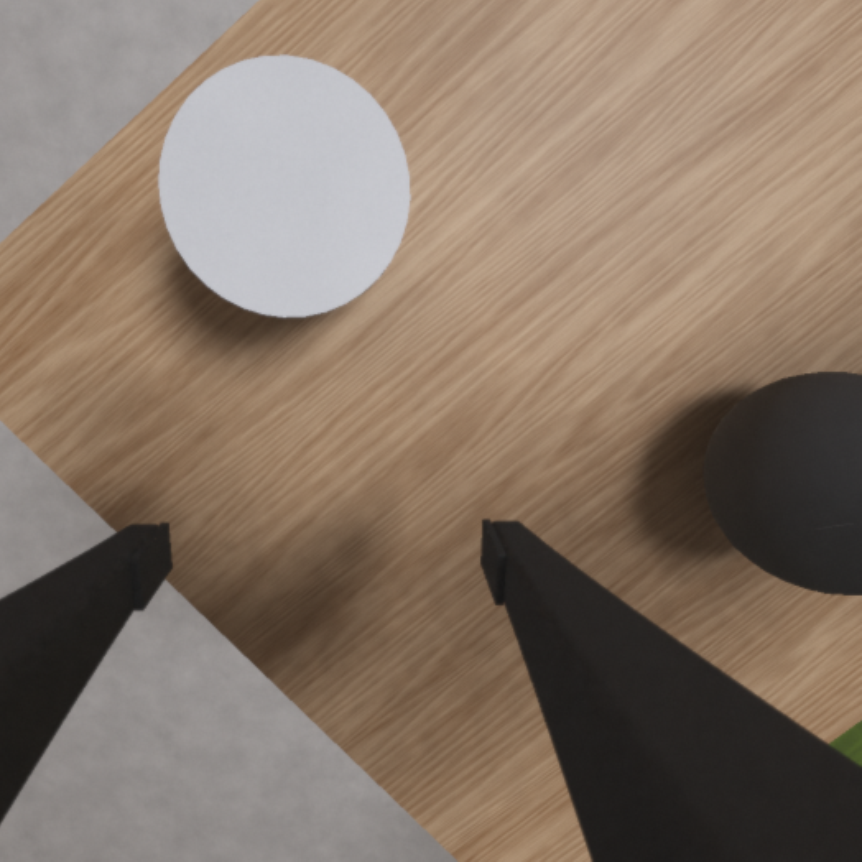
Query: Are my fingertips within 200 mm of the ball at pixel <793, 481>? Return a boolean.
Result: True
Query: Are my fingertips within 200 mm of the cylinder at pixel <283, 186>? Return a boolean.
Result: True
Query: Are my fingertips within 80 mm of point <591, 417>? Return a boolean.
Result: False
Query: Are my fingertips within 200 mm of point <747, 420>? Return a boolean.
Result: True
